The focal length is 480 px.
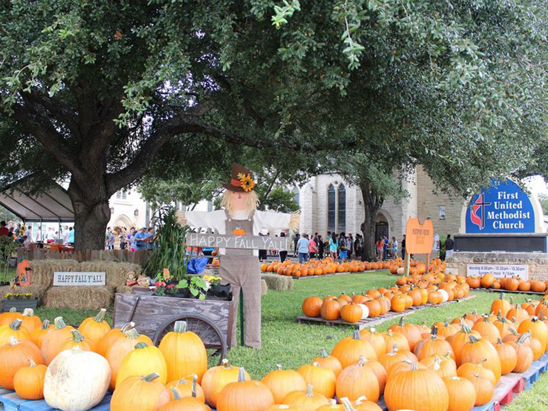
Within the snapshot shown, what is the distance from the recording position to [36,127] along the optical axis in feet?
30.7

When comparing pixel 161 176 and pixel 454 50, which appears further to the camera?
pixel 161 176

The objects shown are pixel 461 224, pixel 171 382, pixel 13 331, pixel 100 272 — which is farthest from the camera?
pixel 461 224

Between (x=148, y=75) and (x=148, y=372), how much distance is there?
3356mm

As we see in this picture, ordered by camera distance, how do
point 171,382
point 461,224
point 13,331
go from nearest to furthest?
point 171,382 → point 13,331 → point 461,224

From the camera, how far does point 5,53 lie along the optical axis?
5.58 metres

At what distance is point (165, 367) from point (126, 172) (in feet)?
26.2

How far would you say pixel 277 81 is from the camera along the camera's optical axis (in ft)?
22.7

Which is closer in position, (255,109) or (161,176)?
(255,109)

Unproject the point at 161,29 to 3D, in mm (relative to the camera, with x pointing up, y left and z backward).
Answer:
(2105, 1351, -5765)

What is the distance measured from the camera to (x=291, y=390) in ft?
10.9

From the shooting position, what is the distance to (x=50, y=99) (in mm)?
10285

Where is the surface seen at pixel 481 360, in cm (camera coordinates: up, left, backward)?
(-129, -173, -408)

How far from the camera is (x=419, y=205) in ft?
124

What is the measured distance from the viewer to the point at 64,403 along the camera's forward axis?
3250mm

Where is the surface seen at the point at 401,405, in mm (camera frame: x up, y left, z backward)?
(-1337, -850, -3250)

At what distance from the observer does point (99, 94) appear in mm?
8003

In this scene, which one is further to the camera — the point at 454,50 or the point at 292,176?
the point at 292,176

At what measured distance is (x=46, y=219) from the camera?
885 inches

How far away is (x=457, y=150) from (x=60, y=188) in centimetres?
1437

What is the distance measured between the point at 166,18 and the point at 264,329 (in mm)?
4635

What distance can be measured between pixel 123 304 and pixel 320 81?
381 cm

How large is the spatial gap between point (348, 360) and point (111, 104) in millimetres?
8309
